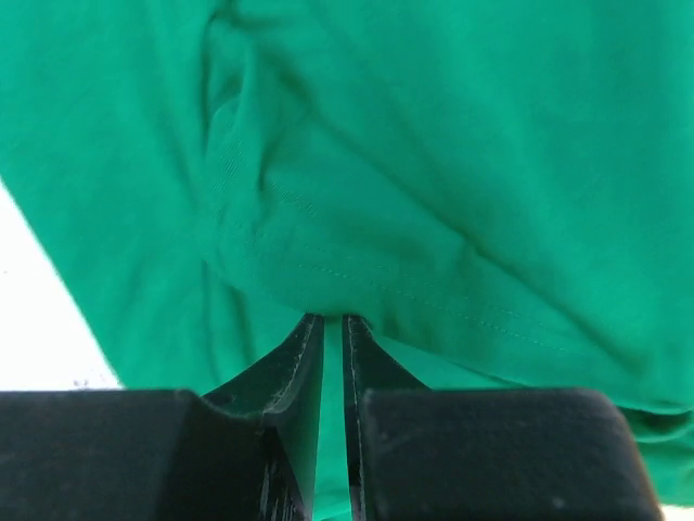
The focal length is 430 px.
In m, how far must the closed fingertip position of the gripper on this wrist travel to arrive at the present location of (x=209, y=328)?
0.05

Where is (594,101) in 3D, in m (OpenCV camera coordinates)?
(0.074, -0.049, 0.128)

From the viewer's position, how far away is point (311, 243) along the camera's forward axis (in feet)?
0.48

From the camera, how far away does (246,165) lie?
137 millimetres

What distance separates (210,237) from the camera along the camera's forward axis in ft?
0.49

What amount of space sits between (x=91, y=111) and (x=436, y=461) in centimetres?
15.6

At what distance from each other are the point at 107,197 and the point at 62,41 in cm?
4.9

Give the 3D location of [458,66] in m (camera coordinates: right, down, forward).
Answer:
(0.032, -0.058, 0.126)

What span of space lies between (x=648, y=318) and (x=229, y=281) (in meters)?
0.15

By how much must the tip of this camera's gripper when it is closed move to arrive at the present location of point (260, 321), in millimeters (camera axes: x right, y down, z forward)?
(-28, 3, 16)

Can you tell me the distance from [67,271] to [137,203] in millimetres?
39

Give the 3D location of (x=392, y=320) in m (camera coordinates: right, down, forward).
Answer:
(0.015, 0.021, 0.157)

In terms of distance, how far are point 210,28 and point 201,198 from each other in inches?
2.08

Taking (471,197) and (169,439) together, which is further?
(471,197)

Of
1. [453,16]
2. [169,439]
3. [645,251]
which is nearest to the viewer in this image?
[169,439]

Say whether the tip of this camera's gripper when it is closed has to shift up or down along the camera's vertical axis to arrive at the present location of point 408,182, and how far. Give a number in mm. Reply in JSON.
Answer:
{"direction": "up", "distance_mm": 46}

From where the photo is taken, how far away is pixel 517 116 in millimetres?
130

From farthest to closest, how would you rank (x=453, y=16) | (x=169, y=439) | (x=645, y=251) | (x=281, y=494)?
(x=645, y=251)
(x=453, y=16)
(x=281, y=494)
(x=169, y=439)

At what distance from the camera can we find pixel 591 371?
0.16m

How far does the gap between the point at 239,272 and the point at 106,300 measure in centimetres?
5.6

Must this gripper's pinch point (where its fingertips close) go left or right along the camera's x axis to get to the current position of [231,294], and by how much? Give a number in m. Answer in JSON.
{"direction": "left", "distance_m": 0.039}

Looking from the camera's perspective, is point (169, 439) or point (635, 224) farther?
point (635, 224)

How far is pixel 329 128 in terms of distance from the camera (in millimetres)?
137

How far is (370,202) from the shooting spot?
0.14 meters

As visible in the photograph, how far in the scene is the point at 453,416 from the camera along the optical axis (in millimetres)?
33

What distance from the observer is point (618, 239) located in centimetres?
14.2

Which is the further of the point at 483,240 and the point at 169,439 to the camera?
the point at 483,240
